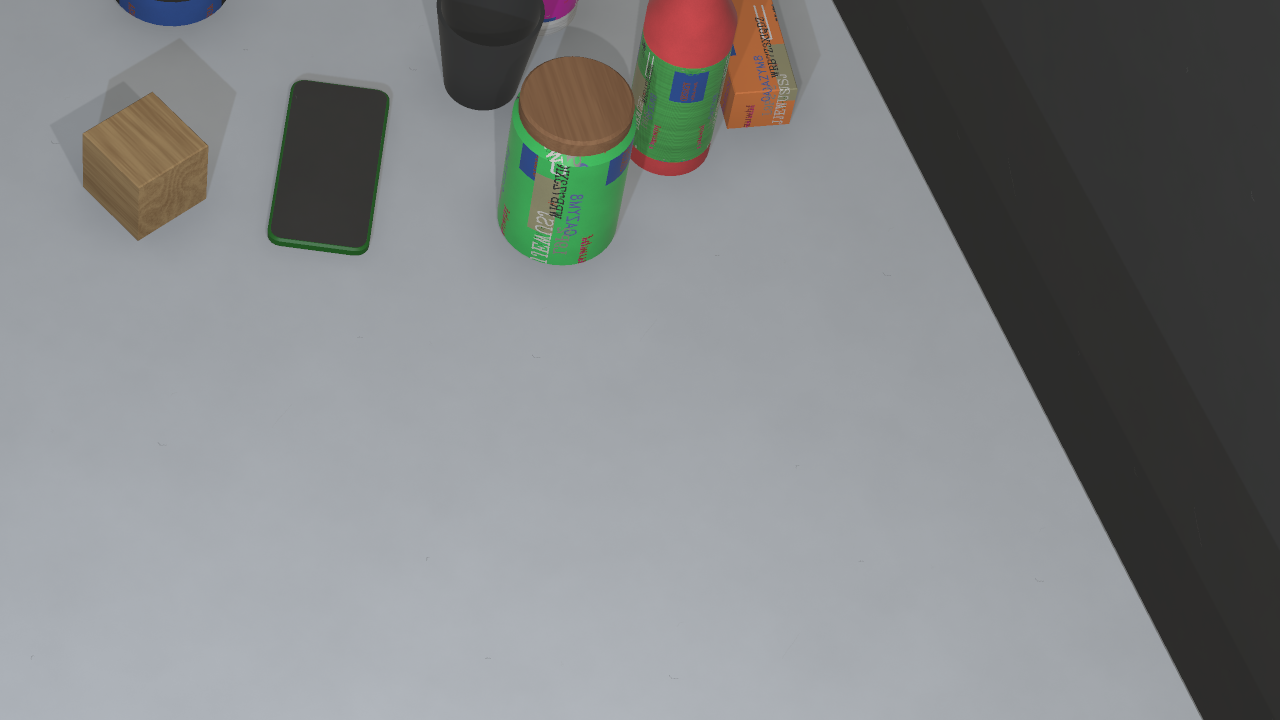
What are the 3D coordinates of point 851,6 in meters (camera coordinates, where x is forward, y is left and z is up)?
(3.075, -0.181, 0.302)

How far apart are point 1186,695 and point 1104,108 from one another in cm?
54.8

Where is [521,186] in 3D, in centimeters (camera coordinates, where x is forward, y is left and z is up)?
(236.5, 7.8, 11.4)

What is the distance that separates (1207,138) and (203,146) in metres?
0.700

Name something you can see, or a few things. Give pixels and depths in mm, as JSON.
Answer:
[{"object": "cube", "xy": [145, 166], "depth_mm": 2351}, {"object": "phone", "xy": [329, 168], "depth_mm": 2432}]

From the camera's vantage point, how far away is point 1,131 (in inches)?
95.52

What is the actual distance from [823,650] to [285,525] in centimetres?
34.8

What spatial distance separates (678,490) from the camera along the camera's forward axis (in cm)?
232.5

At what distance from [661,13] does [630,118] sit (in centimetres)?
8.2

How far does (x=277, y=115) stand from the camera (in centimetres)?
246.4

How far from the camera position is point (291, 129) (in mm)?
2448

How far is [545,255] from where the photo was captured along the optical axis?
2404 mm

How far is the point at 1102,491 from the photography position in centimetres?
281.3

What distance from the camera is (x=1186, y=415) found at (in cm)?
264.4

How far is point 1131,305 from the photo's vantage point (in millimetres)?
2690

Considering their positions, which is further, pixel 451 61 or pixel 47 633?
pixel 451 61

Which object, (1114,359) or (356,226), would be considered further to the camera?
(1114,359)

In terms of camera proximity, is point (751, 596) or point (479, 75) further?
point (479, 75)
